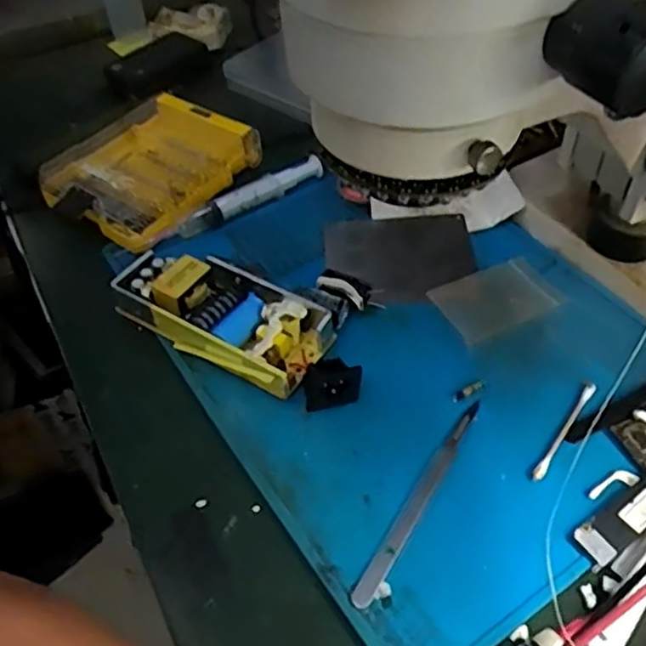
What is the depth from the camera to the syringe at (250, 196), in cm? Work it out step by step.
Edges: (177, 230), (321, 163)
Actual span across the view ≈ 11.8 cm
Apparent span = √((321 − 177)² + (230 − 163)²) = 159 px
Focal length ≈ 670 px
Distance from the camera = focal length × actual span / apparent span = 670 × 11.8 / 159 = 49.7 cm
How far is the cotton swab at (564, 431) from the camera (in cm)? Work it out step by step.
Edges: (593, 383), (533, 481)
Actual span across the view ≈ 6.1 cm
Apparent span = √((593 − 533)² + (481 − 383)²) = 115 px
Distance from the camera = focal length × actual span / apparent span = 670 × 6.1 / 115 = 35.5 cm
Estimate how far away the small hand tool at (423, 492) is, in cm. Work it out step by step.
Edges: (477, 401), (356, 608)
Actual span across the view ≈ 12.0 cm
Apparent span = √((477 − 356)² + (608 − 401)²) = 240 px
Distance from the camera = focal length × actual span / apparent span = 670 × 12.0 / 240 = 33.5 cm
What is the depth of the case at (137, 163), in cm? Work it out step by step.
Edges: (39, 183), (259, 136)
Actual span across the view ≈ 17.4 cm
Apparent span = √((259 − 39)² + (183 − 136)²) = 225 px
Distance from the camera = focal length × actual span / apparent span = 670 × 17.4 / 225 = 51.8 cm
